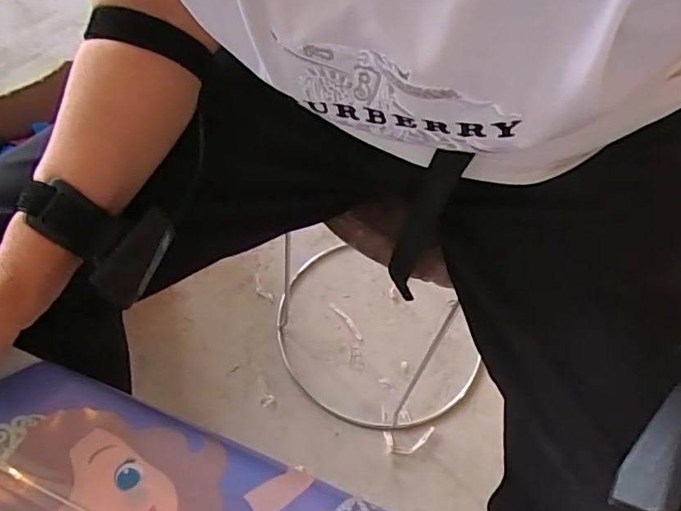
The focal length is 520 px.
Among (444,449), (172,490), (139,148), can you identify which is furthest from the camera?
(444,449)

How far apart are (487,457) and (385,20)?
70.9 cm

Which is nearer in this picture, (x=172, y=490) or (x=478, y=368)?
(x=172, y=490)

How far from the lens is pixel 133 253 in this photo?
35.2 cm

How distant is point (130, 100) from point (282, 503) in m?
0.268

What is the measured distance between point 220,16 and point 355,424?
646 millimetres

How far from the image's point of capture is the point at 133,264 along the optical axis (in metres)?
0.351

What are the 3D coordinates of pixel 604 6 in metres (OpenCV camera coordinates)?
(0.088, -0.082, 0.184)

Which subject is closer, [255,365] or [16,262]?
[16,262]

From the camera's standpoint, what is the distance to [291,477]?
315mm

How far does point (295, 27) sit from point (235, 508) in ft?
0.869

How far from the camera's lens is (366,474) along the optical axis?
739mm

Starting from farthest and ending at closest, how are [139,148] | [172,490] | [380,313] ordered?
[380,313] > [139,148] > [172,490]

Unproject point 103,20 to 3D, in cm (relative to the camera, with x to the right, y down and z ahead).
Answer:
(-15.5, -15.1, 34.8)

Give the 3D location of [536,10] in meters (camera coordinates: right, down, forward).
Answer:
(0.070, -0.087, 0.196)

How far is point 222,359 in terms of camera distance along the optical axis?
2.714 feet

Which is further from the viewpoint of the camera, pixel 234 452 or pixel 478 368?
pixel 478 368

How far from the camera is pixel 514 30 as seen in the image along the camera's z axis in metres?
0.205

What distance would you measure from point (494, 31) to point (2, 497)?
354 millimetres

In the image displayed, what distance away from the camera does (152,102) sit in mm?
341

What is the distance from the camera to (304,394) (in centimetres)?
80.8

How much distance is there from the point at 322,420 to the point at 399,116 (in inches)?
24.44

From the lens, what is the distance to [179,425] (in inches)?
13.08
